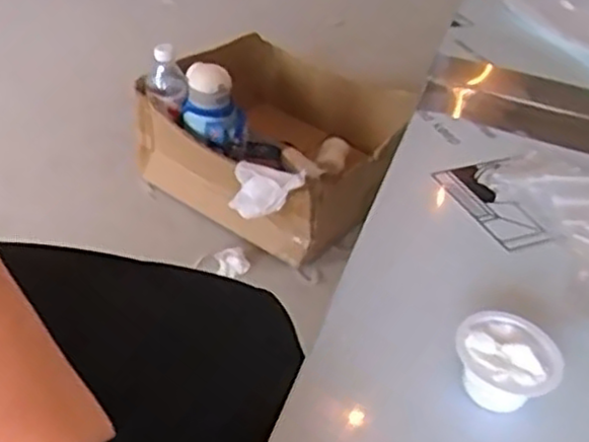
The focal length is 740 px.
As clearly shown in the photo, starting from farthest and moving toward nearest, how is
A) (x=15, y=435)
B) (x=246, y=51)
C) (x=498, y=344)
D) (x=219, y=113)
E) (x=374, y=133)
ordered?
(x=246, y=51) > (x=374, y=133) > (x=219, y=113) > (x=498, y=344) > (x=15, y=435)

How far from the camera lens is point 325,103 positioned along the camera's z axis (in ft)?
4.412

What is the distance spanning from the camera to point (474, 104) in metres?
0.671

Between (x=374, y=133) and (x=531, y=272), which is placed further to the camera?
(x=374, y=133)

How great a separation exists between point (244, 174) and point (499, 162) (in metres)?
0.545

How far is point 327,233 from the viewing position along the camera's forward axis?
120.3 centimetres

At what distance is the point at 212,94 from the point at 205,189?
0.492 feet

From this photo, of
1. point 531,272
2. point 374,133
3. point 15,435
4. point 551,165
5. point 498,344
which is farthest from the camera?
point 374,133

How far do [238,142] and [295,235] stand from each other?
182 millimetres

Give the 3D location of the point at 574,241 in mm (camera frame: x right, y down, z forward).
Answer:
(191, 14, 507)

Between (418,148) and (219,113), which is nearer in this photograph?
(418,148)

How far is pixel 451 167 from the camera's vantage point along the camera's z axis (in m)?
0.563

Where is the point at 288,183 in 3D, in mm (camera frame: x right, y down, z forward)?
(-8, -52, 1024)

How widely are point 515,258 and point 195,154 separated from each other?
0.740m

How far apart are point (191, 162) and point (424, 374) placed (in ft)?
2.650

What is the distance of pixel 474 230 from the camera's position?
51.6cm

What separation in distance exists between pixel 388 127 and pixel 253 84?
0.335 metres

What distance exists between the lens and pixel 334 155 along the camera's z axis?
1.342 m

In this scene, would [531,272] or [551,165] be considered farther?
[551,165]

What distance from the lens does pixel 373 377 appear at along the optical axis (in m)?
0.417

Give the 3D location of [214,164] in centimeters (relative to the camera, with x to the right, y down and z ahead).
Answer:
(-12.5, -8.8, 114.2)

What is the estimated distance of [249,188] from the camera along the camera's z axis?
1.059 m

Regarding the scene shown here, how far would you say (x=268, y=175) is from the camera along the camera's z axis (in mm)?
1049
